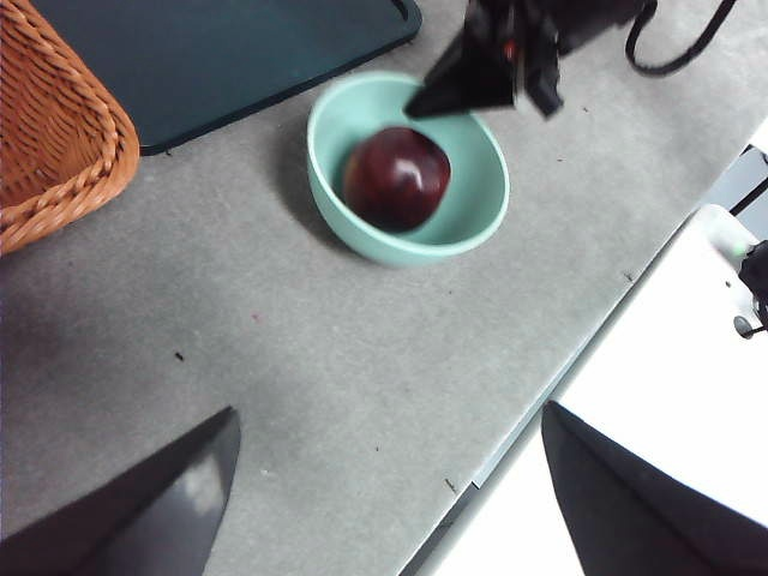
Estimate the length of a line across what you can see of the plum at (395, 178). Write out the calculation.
Actual span: about 6.1 cm
Opposite edges: (349, 155), (441, 201)
Apparent span = sqrt((441 - 349)^2 + (201 - 155)^2) = 103 px
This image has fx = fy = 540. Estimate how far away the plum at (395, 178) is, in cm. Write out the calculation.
Distance = focal length * actual span / apparent span = 540 * 6.1 / 103 = 32.0 cm
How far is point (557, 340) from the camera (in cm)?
36.6
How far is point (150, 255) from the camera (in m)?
0.291
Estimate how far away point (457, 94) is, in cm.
32.8
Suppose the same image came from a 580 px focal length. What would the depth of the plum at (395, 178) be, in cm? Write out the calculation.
Distance = focal length * actual span / apparent span = 580 * 6.1 / 103 = 34.3 cm
